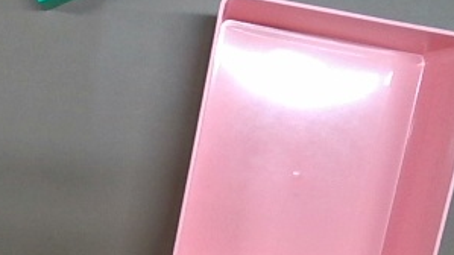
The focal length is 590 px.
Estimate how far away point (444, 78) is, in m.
0.572
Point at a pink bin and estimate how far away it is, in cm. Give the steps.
Location: (336, 113)
Edge pixels: (192, 160), (447, 208)
Size in pixels = sqrt((447 - 192)**2 + (208 - 160)**2) = 259 px
True size ~ 25.3 cm
Distance = focal length * true size / size in pixels = 590 * 25.3 / 259 = 57.6 cm
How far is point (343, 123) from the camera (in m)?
0.624
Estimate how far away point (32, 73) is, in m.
0.628
